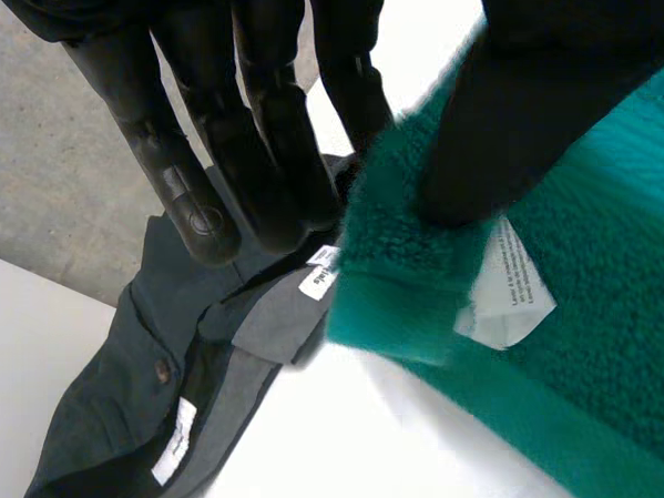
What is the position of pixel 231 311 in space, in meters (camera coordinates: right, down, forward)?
(-0.064, 0.040, 0.276)

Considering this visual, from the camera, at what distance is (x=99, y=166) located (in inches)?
21.78

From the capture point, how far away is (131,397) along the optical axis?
331mm

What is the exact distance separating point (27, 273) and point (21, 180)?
0.116 meters

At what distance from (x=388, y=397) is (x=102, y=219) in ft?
1.664

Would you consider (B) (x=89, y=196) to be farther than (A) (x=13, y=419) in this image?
Yes

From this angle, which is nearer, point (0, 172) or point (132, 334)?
point (132, 334)

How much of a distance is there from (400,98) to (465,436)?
0.272 metres

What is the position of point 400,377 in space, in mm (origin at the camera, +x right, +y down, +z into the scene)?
(33, 62, 208)

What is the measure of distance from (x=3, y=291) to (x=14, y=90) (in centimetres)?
22.9

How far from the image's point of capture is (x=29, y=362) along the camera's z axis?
41.6cm

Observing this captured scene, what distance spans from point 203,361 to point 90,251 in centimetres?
37.2

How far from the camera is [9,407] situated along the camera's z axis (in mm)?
355

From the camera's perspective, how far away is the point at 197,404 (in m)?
0.312

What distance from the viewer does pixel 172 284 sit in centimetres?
32.0

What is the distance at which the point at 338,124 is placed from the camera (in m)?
0.442

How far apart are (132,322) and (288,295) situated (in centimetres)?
15.6

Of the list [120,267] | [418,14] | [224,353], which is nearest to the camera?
[224,353]

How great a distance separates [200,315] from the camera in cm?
29.0

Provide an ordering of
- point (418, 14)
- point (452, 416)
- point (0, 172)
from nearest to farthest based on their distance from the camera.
point (452, 416) → point (418, 14) → point (0, 172)

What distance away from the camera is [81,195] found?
557 millimetres

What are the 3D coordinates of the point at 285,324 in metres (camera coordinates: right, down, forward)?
(-0.028, 0.046, 0.262)

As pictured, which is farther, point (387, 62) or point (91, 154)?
point (91, 154)
